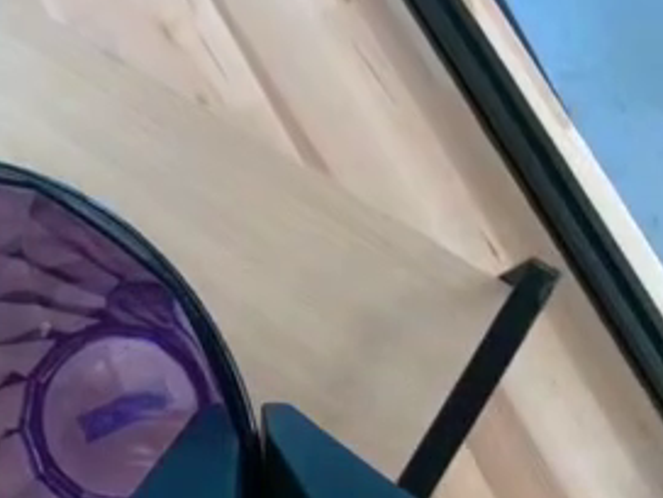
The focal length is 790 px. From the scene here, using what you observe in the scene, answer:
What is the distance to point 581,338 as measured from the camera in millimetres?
460

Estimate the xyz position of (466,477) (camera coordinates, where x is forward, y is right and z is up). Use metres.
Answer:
(0.435, 0.070, -0.122)

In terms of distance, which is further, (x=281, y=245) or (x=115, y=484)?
(x=281, y=245)

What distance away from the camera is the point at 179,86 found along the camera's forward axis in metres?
0.467

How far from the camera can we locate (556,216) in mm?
470

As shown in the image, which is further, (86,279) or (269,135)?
(269,135)

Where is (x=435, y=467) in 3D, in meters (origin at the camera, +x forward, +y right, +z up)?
(0.258, 0.032, -0.070)

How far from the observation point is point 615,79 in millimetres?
1504

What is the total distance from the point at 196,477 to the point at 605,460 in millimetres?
410

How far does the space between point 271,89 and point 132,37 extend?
0.089m

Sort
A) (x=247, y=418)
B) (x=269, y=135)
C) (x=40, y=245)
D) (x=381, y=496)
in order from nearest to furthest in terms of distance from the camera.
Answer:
(x=381, y=496)
(x=247, y=418)
(x=40, y=245)
(x=269, y=135)

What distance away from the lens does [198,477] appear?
7.9 cm

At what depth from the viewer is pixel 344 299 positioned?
299 millimetres

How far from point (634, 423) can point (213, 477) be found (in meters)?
0.417

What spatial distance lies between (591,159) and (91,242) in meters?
0.409

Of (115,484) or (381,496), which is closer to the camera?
(381,496)

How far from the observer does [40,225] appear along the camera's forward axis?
0.119 m

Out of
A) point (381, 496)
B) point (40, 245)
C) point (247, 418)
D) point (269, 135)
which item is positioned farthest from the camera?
point (269, 135)

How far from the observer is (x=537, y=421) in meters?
0.447

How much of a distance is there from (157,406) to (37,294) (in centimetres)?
2.7

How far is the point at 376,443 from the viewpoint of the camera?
290 mm

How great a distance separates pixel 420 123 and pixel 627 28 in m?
1.184

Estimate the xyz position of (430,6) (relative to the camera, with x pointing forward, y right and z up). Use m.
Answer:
(0.494, 0.054, 0.141)
